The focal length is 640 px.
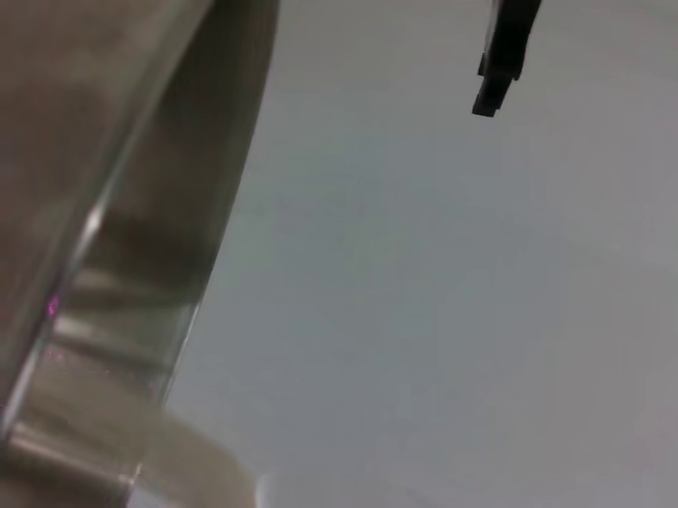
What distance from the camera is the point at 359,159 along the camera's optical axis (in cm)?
47.1

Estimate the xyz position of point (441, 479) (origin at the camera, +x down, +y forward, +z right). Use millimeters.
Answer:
(136, 390, 57)

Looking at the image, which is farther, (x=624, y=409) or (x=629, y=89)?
(x=629, y=89)

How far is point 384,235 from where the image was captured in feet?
1.471

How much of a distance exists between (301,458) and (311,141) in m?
0.224

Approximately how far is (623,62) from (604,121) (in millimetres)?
58

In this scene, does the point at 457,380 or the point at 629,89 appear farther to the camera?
the point at 629,89

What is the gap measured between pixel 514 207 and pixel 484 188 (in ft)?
0.083

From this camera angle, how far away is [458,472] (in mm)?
393

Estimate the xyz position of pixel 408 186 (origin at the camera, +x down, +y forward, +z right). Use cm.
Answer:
(-5.0, 46.5, 4.5)

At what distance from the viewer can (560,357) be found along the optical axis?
422 millimetres

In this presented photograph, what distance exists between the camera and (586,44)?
0.518 meters

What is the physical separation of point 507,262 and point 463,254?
3.1cm

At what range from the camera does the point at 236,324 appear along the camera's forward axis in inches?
16.46

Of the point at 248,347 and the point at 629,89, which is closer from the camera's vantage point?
the point at 248,347

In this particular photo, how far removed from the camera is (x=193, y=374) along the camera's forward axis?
40.8cm

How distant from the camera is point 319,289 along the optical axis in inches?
16.84

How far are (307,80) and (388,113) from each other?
6.7 centimetres

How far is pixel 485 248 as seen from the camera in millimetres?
450

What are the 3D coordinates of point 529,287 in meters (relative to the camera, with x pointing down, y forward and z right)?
(0.022, 0.439, 0.125)

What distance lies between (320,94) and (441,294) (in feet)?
0.591
